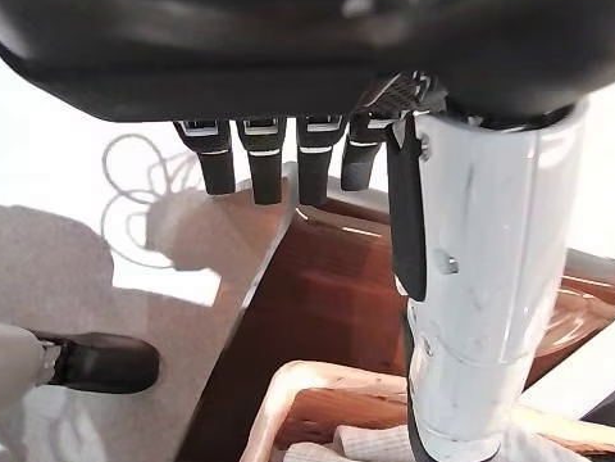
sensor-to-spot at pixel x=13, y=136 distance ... 468 millimeters
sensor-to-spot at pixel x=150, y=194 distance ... 510 millimeters
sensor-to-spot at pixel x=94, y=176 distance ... 491 millimeters
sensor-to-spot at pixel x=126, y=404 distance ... 479 millimeters
